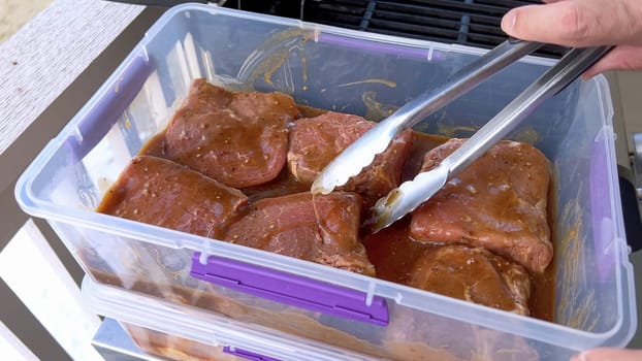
depth from camera for the metal tongs
A) 26.6 cm
B) 56.4 cm
B) 56.4 cm
What distance is there between the marinated meat at pixel <307, 229> and the metal tongs at pixel <472, 144>?
A) 12.5 cm
B) 58.8 cm
C) 35.1 cm
D) 20.9 cm
A) 12.5 cm
The purple latch on container at pixel <291, 289> is how far from the camera?
A) 190.6 cm
B) 51.7 cm
C) 26.9 cm
D) 99.2 cm
B) 51.7 cm
Estimate the real-world distance between pixel <587, 57> and the purple latch on container at pixel <291, 289>.
A) 23.2 cm
B) 47.3 cm
C) 11.4 cm
A) 23.2 cm
Give an estimate of the distance between pixel <352, 204> and pixel <415, 78>.
A) 13.2 cm
B) 6.9 cm
A) 13.2 cm
Depth to the marinated meat at pixel <307, 229>, please.
A) 58.9 cm
B) 87.9 cm
A) 58.9 cm
Can you tell how far pixel <79, 167> is from the camera?
A) 59.2 cm
B) 28.7 cm
A) 59.2 cm
I'd like the distance from the camera to pixel <587, 57>.
A) 13.6 cm
B) 27.0 cm
C) 53.5 cm
C) 53.5 cm
